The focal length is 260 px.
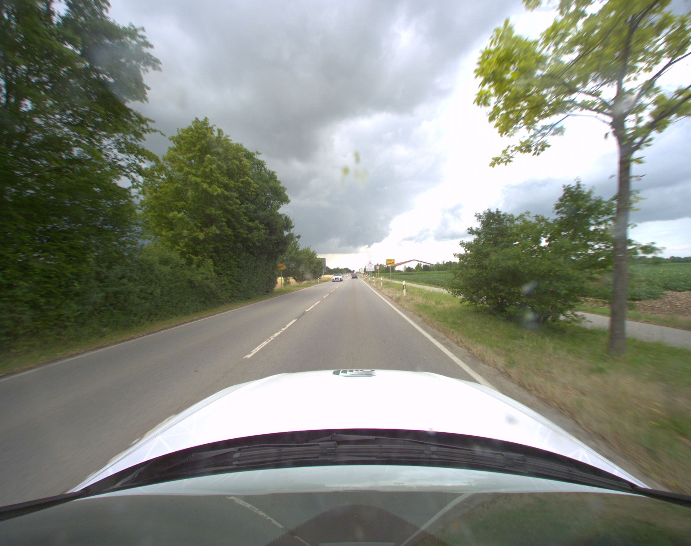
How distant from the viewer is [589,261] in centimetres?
512

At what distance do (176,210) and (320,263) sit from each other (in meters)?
42.2

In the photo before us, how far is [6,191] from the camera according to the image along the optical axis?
5538 millimetres

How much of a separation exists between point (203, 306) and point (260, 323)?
20.8 feet

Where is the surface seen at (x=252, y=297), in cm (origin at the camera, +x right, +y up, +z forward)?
(-710, -183, 1866)

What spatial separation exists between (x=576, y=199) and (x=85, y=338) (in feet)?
40.3

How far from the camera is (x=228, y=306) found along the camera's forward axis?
14.2m

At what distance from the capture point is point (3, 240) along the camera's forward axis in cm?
560

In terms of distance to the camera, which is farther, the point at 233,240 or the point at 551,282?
the point at 233,240

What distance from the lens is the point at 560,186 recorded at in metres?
5.31

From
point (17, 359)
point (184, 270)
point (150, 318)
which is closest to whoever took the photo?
point (17, 359)

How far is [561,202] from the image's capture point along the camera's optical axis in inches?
208

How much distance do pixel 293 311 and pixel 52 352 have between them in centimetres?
669

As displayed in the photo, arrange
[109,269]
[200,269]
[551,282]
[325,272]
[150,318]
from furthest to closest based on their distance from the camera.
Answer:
[325,272]
[200,269]
[150,318]
[109,269]
[551,282]

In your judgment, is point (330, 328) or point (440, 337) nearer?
point (440, 337)

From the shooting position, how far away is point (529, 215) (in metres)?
5.94

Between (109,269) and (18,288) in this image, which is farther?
(109,269)

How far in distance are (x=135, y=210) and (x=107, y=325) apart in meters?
3.61

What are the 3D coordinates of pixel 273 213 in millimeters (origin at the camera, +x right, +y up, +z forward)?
(-4926, 3686, 16569)

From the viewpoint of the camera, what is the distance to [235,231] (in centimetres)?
1457

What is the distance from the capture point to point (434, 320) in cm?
747

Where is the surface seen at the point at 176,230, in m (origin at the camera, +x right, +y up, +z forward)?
(-8.11, 1.88, 12.09)

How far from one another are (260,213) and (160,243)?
587cm
